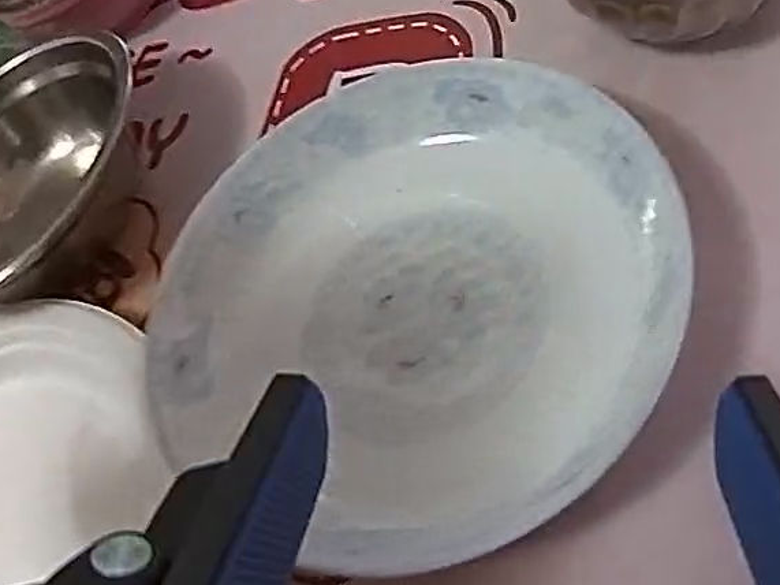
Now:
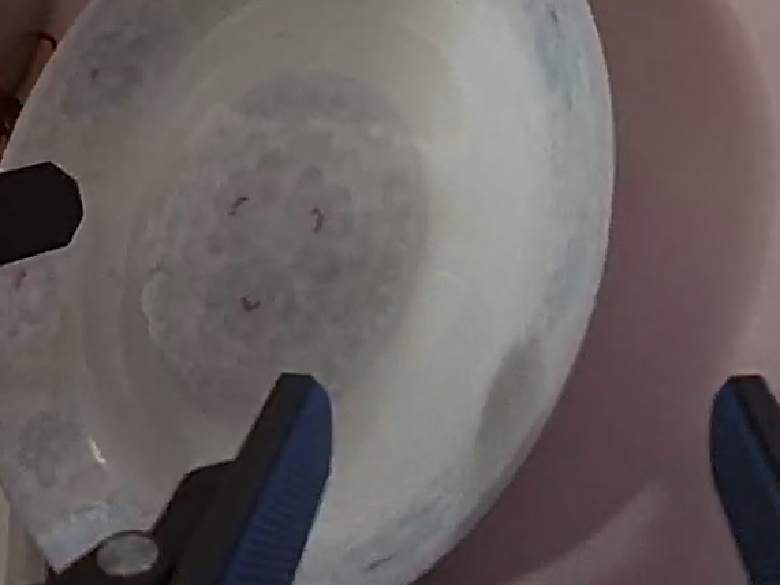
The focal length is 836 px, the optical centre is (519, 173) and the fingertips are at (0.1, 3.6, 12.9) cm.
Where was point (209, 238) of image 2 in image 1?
[363, 323]
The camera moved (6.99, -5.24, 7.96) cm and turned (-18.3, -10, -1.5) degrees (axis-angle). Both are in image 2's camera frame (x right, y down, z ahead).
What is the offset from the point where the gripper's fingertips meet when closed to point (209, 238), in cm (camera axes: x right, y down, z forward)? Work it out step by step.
Same point in image 1: (363, 323)
Lens distortion: large, but it has little effect on this depth
Corrected for the turn = (363, 323) rotated by (18.3, 10, 1.5) degrees = (512, 51)
Shift in x = 512 - 209 = 303 px
Pixels from centre = 512 - 519 = -7 px
Depth = (focal length * move right - pixels from centre * move ahead) / shift = (836 * 6.99 - (-7) * 7.96) / 303 = (5843.64 - (-55.72)) / 303 = 5899.36 / 303 = 19.5 cm
Right of the camera: about -7.6 cm
Down from the camera: about 1.6 cm
From the fingertips = (right, down, depth) - fingertips = (-7.6, 1.6, 19.5) - (0.1, 3.6, 12.9) = (-7.7, -2.0, 6.6) cm
Between the fingers? no
